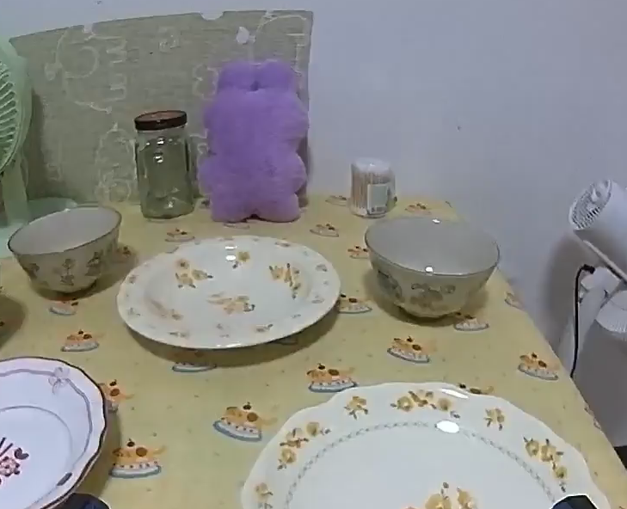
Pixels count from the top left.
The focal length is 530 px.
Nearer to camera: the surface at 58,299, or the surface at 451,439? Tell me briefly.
I'd say the surface at 451,439.
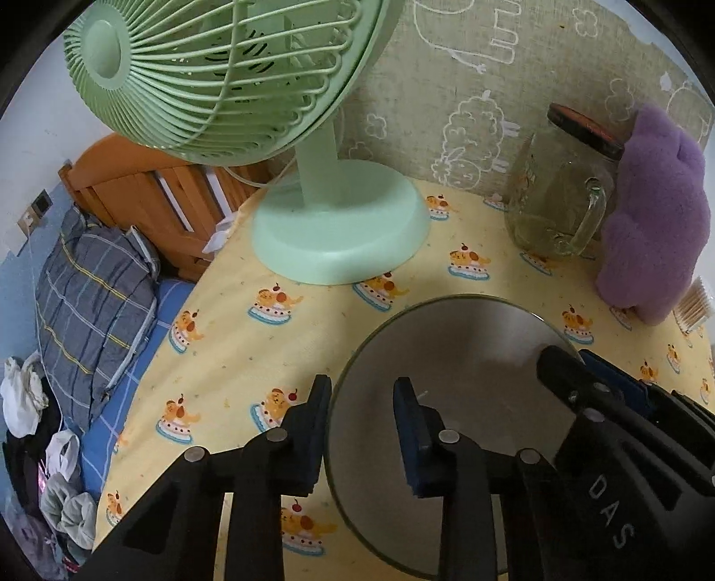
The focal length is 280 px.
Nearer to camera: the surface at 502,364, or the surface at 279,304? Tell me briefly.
I'd say the surface at 502,364.
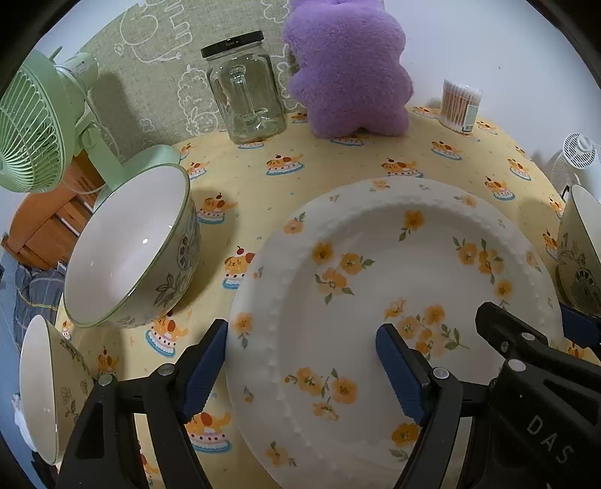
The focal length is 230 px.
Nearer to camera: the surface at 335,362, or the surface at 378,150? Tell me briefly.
I'd say the surface at 335,362.
